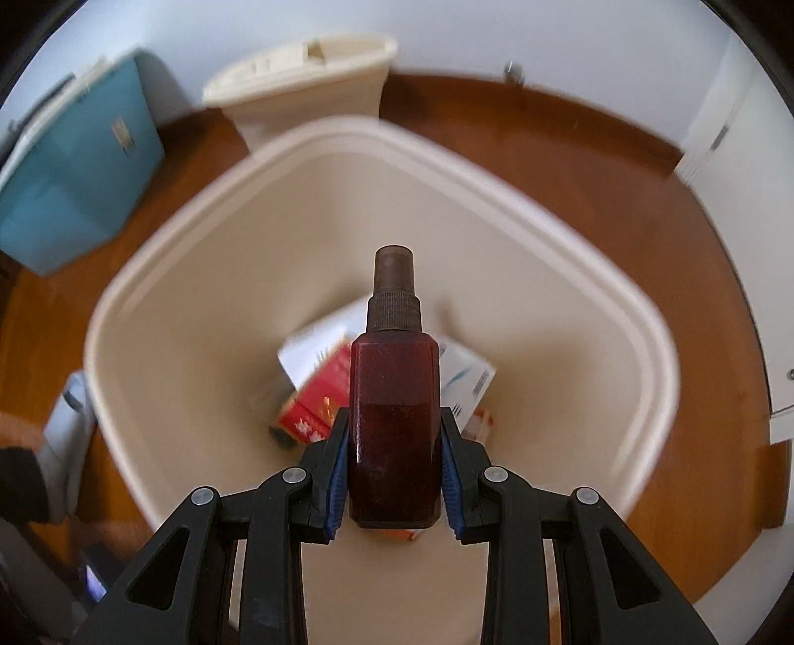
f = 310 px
Query: If both were the same real size, which would look bigger in the photo: the dark red spray bottle located at 394,397 or the lid?
Result: The dark red spray bottle
Query: Stitching this image onto the left end of a panorama, would the open cream waste bin located at 198,297 sit nearer the stitch line than the far edge?
Result: No
Query: Would a student be correct in claiming the camera is closer to the lid than to the dark red spray bottle located at 394,397?
Result: No
